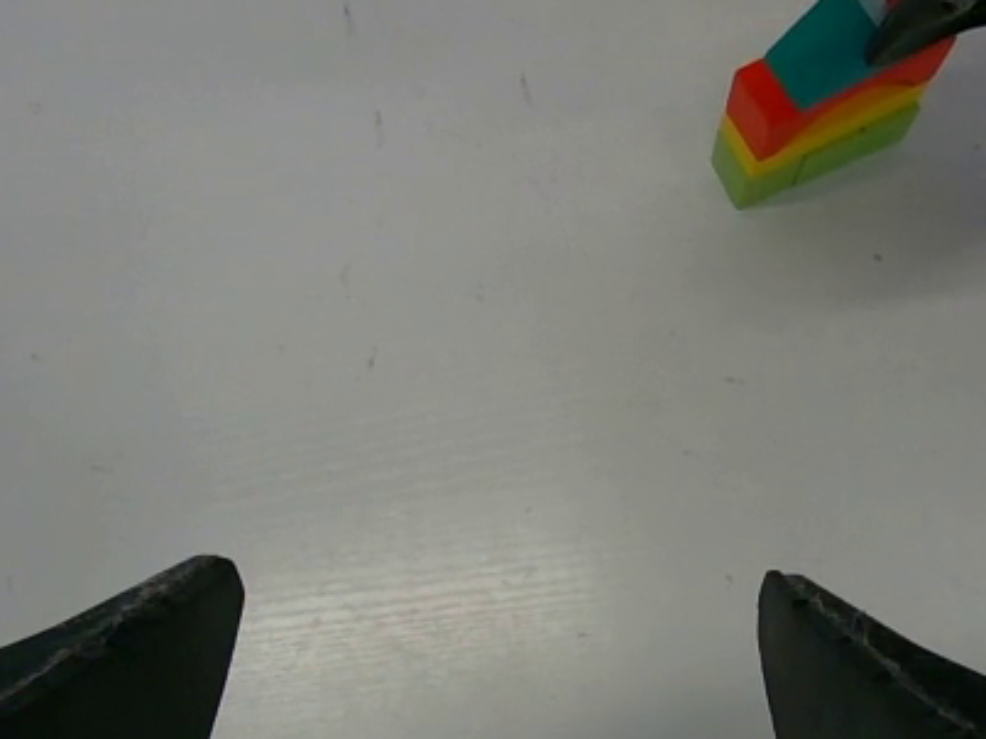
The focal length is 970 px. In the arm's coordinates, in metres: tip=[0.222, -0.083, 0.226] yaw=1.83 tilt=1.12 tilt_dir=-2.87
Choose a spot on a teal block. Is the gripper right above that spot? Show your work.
Teal block: pixel (815, 64)
Going straight down, the gripper lands at: (533, 658)
Offset right in the picture ~ 0.096 m
Offset up in the picture ~ 0.194 m
Picture right, in the arm's axes = (cos(yaw), sin(yaw)) = (cos(1.83), sin(1.83)) = (-0.256, 0.967)
Picture up, in the arm's axes = (-sin(yaw), cos(yaw)) = (-0.967, -0.256)
Move = offset right * picture right + offset up * picture up = 0.096 * (-0.256, 0.967) + 0.194 * (-0.967, -0.256) = (-0.212, 0.043) m
New position = tip + move = (0.222, -0.083) + (-0.212, 0.043) = (0.010, -0.040) m
Length of the move = sqrt((-0.212)**2 + 0.043**2) = 0.216 m
Lined up (within 0.02 m)? 0.216 >= 0.02, so no
